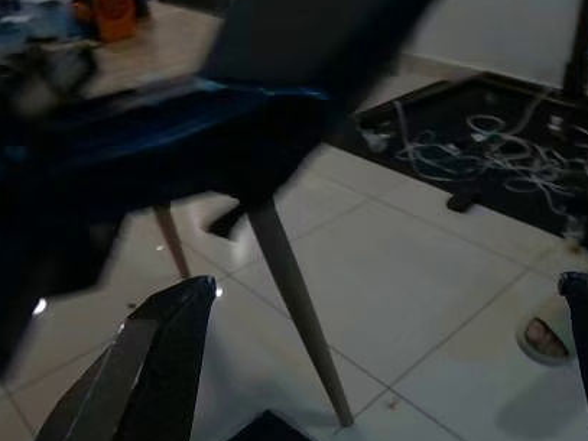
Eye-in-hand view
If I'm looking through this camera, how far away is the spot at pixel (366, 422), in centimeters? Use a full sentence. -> Relative to the camera, the spot at pixel (366, 422) sits at a depth of 106.9cm.
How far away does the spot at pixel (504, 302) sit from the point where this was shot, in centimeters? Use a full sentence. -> The distance between the lens and the spot at pixel (504, 302) is 129.4cm.
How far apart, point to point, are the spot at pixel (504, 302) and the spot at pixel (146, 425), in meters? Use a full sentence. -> In the real scene, the spot at pixel (504, 302) and the spot at pixel (146, 425) are separated by 1.321m, point to point.
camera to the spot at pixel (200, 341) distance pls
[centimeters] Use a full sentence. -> The camera is separated from the spot at pixel (200, 341) by 10.3cm.
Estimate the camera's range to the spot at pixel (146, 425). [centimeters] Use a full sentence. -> The spot at pixel (146, 425) sits 8.0cm from the camera.
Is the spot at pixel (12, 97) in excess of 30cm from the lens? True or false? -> False
